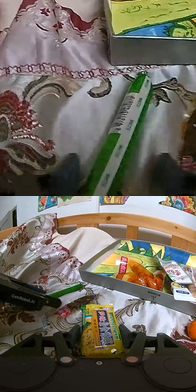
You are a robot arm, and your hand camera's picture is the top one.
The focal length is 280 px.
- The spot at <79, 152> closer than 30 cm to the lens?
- Yes
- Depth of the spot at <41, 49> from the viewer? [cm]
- 20.5 cm
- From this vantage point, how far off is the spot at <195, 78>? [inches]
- 8.6 in
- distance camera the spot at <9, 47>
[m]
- 0.205 m
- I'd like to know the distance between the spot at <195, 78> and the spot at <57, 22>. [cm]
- 12.4 cm
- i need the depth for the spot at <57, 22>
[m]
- 0.223 m
